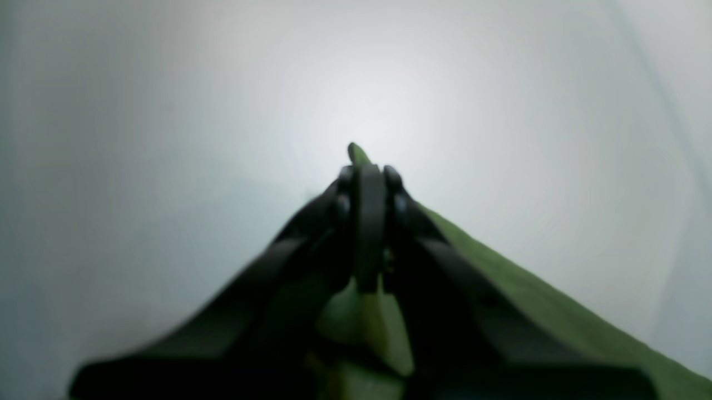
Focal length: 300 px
sensor-to-pixel (257, 80) distance = 170 millimetres
camera range to pixel (45, 101) = 149 millimetres
further back: pixel (604, 28) or pixel (311, 109) = pixel (604, 28)
camera-to-pixel (535, 32) distance = 207 millimetres
pixel (35, 48) depth value = 150 millimetres
